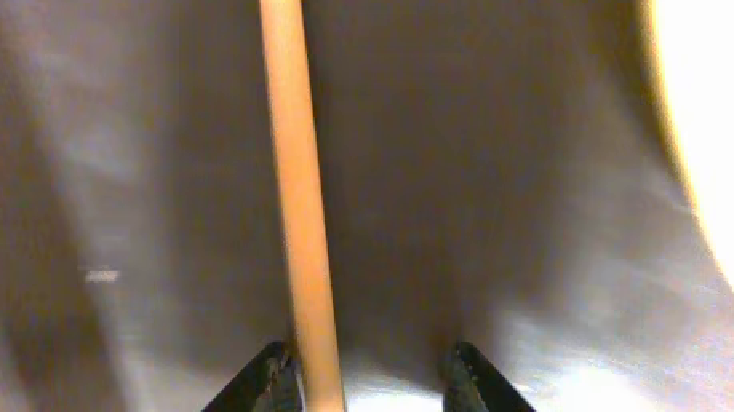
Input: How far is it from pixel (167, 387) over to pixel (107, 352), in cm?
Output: 1.3
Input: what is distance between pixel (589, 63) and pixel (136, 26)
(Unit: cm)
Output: 7.6
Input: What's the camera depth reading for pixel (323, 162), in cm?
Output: 9.0
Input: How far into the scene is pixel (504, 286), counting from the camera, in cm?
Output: 9.3
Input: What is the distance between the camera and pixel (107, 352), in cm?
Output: 10.1
